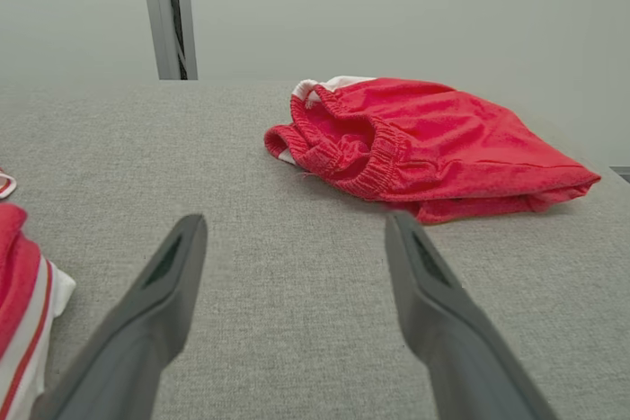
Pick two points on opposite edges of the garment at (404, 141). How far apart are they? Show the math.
Real size ≈ 18.5 cm
Edge pixels: (291, 96), (557, 202)
Apparent size = sqrt((557 - 291)^2 + (202 - 96)^2) = 286 px
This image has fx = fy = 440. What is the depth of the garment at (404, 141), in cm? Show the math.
Depth = focal length * real size / apparent size = 440 * 18.5 / 286 = 28.5 cm
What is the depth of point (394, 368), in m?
0.194
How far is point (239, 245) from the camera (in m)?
0.243
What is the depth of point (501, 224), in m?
0.273
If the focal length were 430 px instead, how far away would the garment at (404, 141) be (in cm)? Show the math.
Depth = focal length * real size / apparent size = 430 * 18.5 / 286 = 27.8 cm
